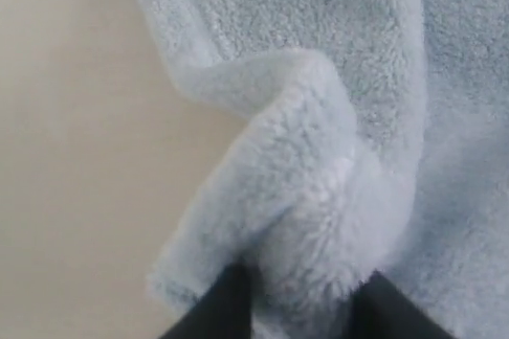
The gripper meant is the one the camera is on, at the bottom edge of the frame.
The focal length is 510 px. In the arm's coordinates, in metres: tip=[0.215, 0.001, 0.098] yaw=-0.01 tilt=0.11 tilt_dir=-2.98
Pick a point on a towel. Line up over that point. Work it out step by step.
Towel: pixel (438, 108)
Where the gripper would land: (304, 326)
Error right in the picture: about 0.041 m
Error up in the picture: about 0.030 m
Picture right, in the arm's axes = (cos(yaw), sin(yaw)) = (cos(-0.01), sin(-0.01)) = (1.000, -0.010)
Picture up, in the arm's axes = (-sin(yaw), cos(yaw)) = (0.010, 1.000)
Move = error right * picture right + error up * picture up = 0.041 * (1.000, -0.010) + 0.030 * (0.010, 1.000) = (0.041, 0.030) m
Goal = tip + move = (0.215, 0.001) + (0.041, 0.030) = (0.256, 0.031) m
Length of the move = sqrt(0.041^2 + 0.030^2) = 0.051 m
Lined up to begin with (within 0.02 m)? 0.051 >= 0.02, so no
